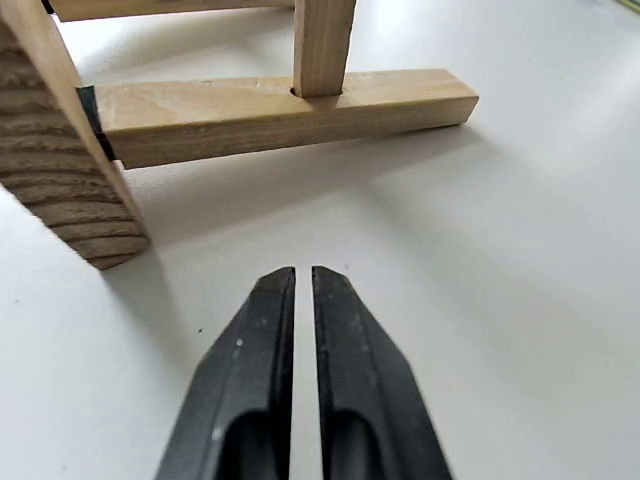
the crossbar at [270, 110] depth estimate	13.8 cm
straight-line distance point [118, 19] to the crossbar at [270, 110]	18.3 cm
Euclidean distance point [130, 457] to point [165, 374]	2.5 cm
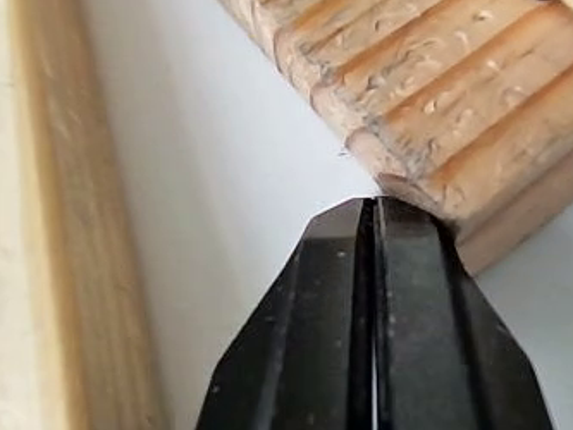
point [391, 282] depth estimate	6.9 cm
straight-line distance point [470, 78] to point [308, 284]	4.6 cm
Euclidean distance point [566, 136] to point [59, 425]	8.7 cm
